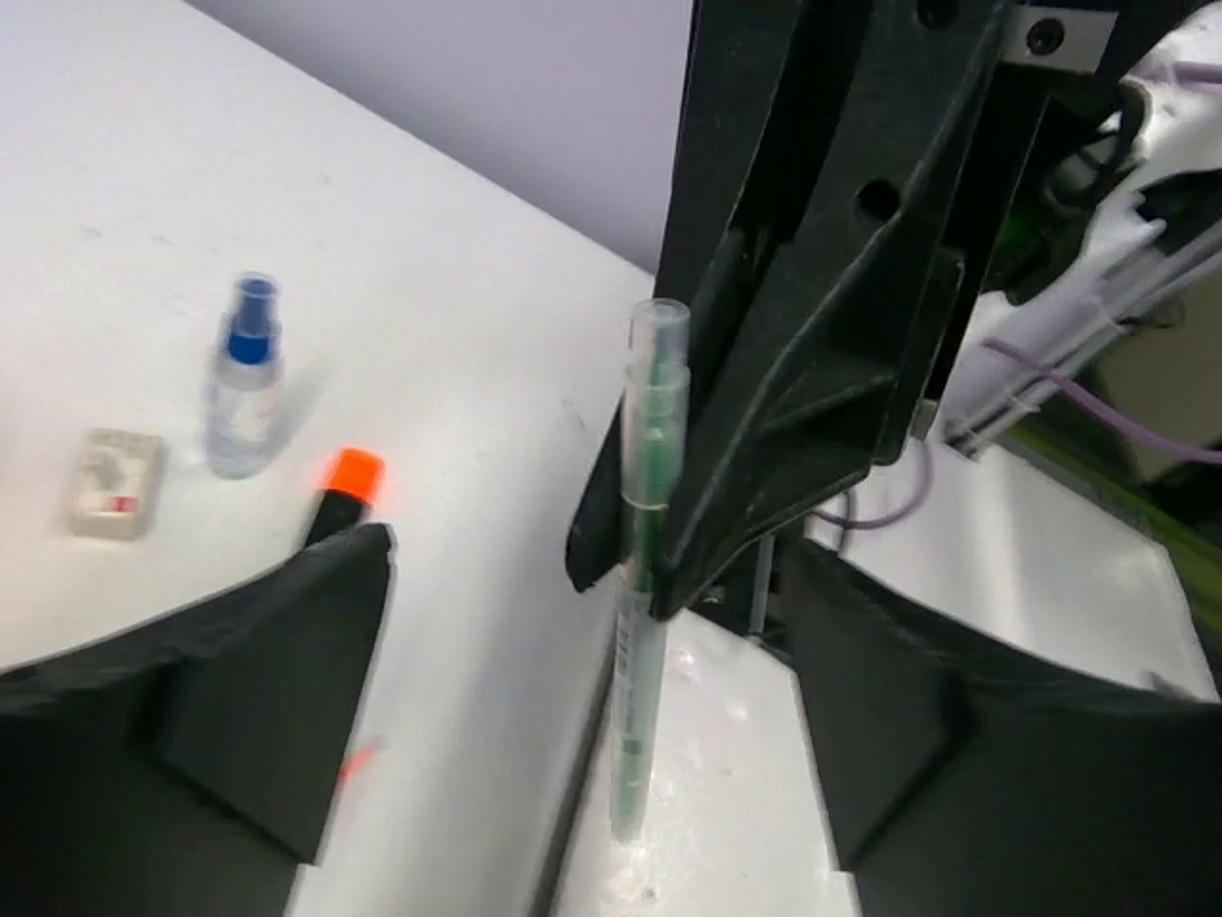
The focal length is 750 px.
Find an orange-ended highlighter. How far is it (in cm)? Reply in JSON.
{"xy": [350, 488], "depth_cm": 41.9}
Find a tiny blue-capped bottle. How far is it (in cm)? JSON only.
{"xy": [243, 386], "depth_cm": 35.7}
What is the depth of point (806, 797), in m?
0.452
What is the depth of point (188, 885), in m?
0.082
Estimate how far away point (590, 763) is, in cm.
40.7
